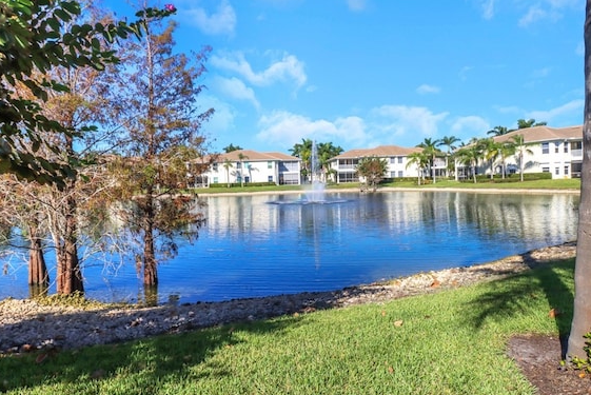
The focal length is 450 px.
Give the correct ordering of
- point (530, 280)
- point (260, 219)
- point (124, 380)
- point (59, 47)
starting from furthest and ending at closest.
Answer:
point (260, 219) > point (530, 280) > point (124, 380) > point (59, 47)

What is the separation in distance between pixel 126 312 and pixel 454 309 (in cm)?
633

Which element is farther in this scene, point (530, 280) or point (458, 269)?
point (458, 269)

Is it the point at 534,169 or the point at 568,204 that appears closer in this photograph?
the point at 568,204

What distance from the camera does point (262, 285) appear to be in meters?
14.1

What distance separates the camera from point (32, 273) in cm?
1404

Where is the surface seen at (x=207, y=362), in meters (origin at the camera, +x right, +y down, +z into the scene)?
(-0.92, 1.72, 4.69)

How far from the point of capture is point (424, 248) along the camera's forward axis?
19.8m

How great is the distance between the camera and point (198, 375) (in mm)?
4305

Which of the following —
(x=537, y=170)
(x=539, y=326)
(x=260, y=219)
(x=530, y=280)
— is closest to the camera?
(x=539, y=326)

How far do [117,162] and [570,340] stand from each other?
10490 millimetres

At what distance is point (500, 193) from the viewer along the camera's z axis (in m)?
53.0

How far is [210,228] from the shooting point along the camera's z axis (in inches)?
1126

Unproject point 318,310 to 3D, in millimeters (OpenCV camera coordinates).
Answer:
(425, 2084, 8380)

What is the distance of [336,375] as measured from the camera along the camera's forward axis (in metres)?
4.30

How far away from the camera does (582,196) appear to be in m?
4.35

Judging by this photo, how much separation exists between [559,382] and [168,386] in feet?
11.6

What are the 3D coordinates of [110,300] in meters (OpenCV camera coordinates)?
(-5.35, 2.98, 12.88)

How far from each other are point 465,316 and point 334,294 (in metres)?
4.53

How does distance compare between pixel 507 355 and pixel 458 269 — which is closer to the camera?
pixel 507 355

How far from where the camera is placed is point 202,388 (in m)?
4.00

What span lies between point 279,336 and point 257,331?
479mm

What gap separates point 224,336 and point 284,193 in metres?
68.8
